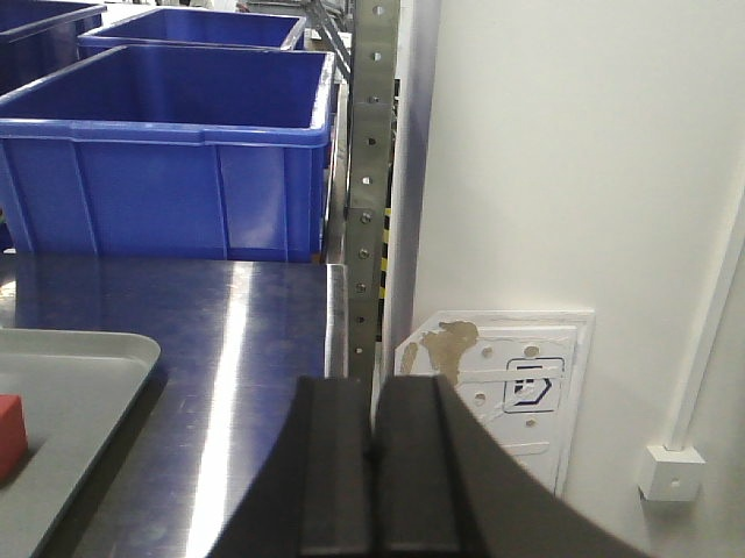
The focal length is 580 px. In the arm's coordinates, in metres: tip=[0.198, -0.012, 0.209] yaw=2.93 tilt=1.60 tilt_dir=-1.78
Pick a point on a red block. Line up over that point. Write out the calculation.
Red block: at (9, 433)
Going straight down, the gripper lands: below the picture
Offset right in the picture ~ -0.182 m
Offset up in the picture ~ 0.151 m
Picture right, in the arm's axes = (cos(yaw), sin(yaw)) = (cos(2.93), sin(2.93)) = (-0.978, 0.210)
Picture up, in the arm's axes = (-sin(yaw), cos(yaw)) = (-0.210, -0.978)
Move = offset right * picture right + offset up * picture up = -0.182 * (-0.978, 0.210) + 0.151 * (-0.210, -0.978) = (0.146, -0.186) m
Goal = tip + move = (0.198, -0.012) + (0.146, -0.186) = (0.344, -0.198) m
Length of the move = sqrt(0.146**2 + (-0.186)**2) = 0.236 m
Lined up already (within 0.02 m)? 0.236 >= 0.02, so no
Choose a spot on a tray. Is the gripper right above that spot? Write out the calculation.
Tray: at (82, 372)
Going straight down, the gripper lands: below the picture
Offset right in the picture ~ -0.189 m
Offset up in the picture ~ 0.241 m
Picture right, in the arm's axes = (cos(yaw), sin(yaw)) = (cos(2.93), sin(2.93)) = (-0.978, 0.210)
Picture up, in the arm's axes = (-sin(yaw), cos(yaw)) = (-0.210, -0.978)
Move = offset right * picture right + offset up * picture up = -0.189 * (-0.978, 0.210) + 0.241 * (-0.210, -0.978) = (0.134, -0.275) m
Goal = tip + move = (0.198, -0.012) + (0.134, -0.275) = (0.332, -0.287) m
Length of the move = sqrt(0.134**2 + (-0.275)**2) = 0.306 m
Lined up (within 0.02 m)? 0.306 >= 0.02, so no
